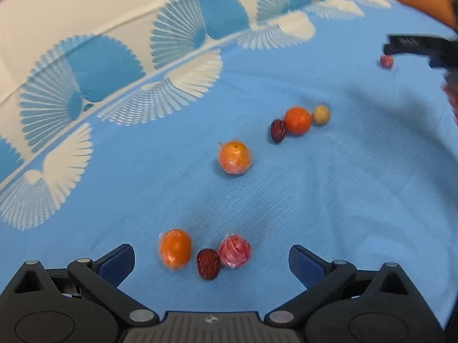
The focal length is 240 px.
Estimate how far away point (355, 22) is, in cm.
44.4
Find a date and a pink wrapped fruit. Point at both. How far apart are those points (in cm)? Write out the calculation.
Date: pixel (208, 264), depth ~ 21.9 cm
Pink wrapped fruit: pixel (233, 251), depth ~ 21.2 cm
Difference in the image plane ~ 2.8 cm
Depth difference = 21.9 - 21.2 = 0.7 cm
Distance = sqrt(difference in the image plane**2 + depth difference**2) = sqrt(2.8**2 + 0.7**2) = 2.9 cm
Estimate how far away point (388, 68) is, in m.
0.332
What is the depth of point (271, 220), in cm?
24.1
